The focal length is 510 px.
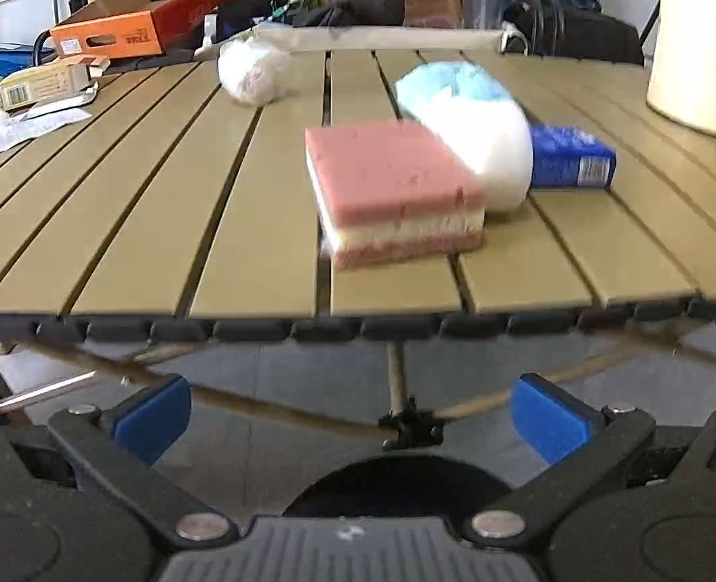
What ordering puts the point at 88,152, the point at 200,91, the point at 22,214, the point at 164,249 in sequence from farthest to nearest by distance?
the point at 200,91, the point at 88,152, the point at 22,214, the point at 164,249

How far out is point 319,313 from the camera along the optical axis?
0.679ft

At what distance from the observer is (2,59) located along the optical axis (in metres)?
0.921

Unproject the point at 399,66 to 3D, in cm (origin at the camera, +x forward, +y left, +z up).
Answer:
(56.1, -5.0, 26.7)

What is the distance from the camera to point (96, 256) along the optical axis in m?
0.247

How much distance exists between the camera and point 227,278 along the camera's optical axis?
226 millimetres

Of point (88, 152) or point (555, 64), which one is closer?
point (88, 152)

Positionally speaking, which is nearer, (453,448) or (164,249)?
(164,249)

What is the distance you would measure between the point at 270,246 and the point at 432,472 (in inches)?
10.09

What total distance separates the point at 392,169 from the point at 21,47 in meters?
1.278

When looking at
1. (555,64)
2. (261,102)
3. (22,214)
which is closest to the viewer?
(22,214)

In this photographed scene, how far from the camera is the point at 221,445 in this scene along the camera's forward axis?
735 millimetres

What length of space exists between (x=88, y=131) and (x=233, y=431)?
0.504 meters

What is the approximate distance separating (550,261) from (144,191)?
248mm

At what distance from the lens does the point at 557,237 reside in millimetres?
250

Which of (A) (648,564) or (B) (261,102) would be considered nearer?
(A) (648,564)

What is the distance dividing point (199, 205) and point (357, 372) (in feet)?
2.008

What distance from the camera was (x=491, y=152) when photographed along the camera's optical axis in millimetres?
230

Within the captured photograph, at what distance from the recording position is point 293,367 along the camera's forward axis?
0.870 metres

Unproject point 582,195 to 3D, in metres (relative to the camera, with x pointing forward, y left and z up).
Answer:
(0.288, -0.139, 0.057)

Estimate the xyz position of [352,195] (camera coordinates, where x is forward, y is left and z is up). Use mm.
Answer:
(216, 2, 41)

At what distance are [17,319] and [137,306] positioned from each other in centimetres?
6.6

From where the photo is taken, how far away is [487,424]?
75.6 centimetres
